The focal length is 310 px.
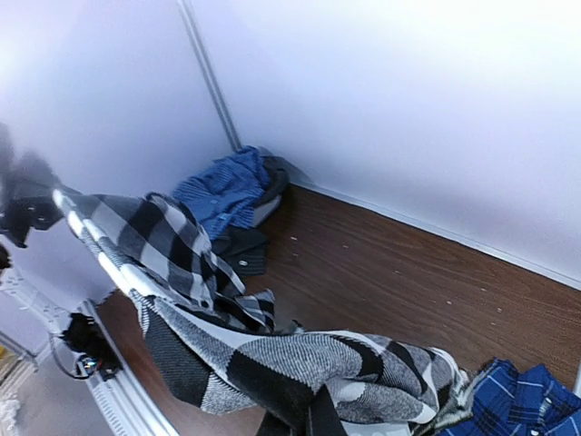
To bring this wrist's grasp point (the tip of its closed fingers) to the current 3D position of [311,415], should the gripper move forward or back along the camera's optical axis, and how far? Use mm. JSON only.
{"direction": "back", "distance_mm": 29}

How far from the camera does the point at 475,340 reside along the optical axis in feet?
1.609

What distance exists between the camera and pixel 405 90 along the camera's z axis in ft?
1.817

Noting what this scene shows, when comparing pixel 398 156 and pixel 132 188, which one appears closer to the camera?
pixel 398 156

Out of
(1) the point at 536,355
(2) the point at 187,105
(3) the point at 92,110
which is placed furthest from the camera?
(2) the point at 187,105

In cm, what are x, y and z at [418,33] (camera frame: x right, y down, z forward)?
(22.1, -32.8, 45.6)

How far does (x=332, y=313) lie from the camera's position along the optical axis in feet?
2.028

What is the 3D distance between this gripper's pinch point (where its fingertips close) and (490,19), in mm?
550

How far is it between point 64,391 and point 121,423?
23.6 cm

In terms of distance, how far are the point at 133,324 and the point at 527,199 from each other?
0.975m

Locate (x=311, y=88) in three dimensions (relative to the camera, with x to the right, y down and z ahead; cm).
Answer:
(4.1, -31.0, 70.5)

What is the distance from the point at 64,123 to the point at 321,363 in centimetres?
83.8

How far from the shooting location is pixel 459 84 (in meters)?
0.469

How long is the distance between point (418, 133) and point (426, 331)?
407 millimetres

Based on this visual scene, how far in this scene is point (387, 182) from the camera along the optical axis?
2.469 feet

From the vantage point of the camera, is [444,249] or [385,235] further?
[385,235]

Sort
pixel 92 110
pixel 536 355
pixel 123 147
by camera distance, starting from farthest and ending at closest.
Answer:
pixel 123 147
pixel 92 110
pixel 536 355

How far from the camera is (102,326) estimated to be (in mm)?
713

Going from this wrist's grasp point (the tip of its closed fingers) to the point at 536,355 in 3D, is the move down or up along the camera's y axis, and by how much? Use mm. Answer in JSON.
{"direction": "down", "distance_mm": 213}

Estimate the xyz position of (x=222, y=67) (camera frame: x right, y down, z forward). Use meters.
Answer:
(-0.220, -0.452, 0.848)

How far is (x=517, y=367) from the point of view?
42.1 centimetres

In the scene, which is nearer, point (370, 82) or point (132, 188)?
point (370, 82)

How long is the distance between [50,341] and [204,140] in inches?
33.06

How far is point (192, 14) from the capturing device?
754 mm

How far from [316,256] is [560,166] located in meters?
0.577

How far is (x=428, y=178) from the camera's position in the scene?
2.164 ft

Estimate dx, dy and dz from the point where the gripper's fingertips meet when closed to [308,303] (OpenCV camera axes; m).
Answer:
(0.027, 0.135, 0.557)
